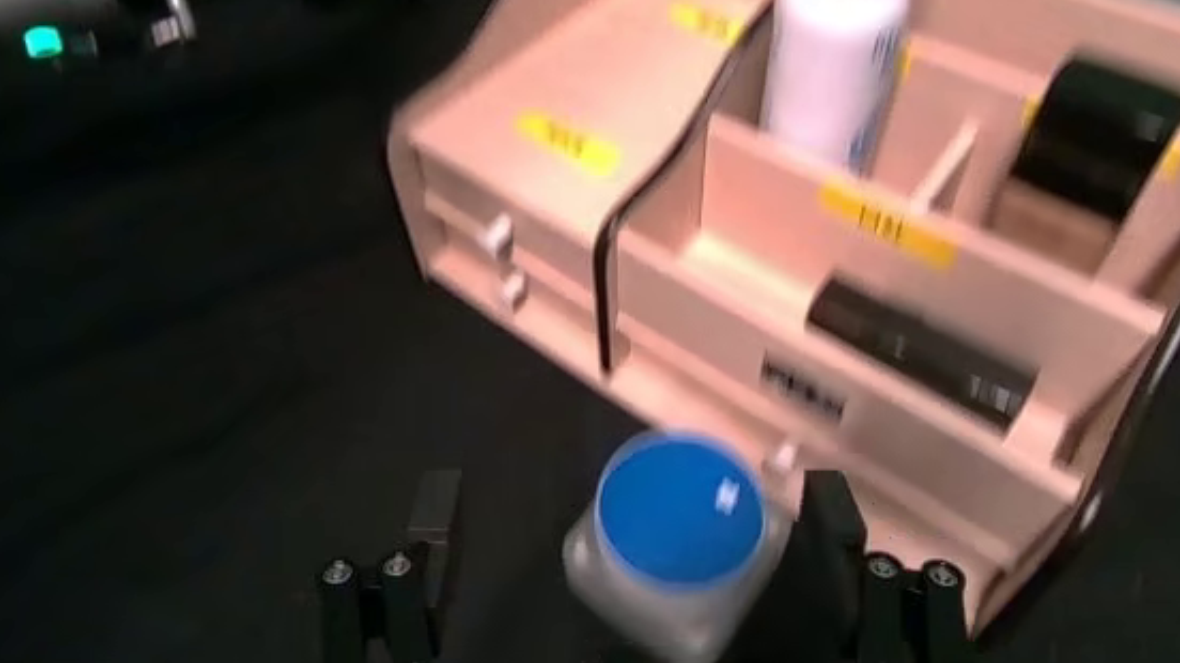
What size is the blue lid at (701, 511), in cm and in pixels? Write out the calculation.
Physical size ≈ 5.1 cm
Edge pixels: (597, 511), (762, 511)
Size in the image = 762 − 597 = 165 px
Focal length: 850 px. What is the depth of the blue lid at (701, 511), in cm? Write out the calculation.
Distance = focal length × physical size ÷ size in the image = 850 × 5.1 ÷ 165 = 26.3 cm
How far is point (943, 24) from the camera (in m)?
0.351
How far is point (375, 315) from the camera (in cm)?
38.9
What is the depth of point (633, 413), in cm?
34.9
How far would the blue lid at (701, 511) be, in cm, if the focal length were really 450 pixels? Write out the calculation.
Distance = focal length × physical size ÷ size in the image = 450 × 5.1 ÷ 165 = 13.9 cm
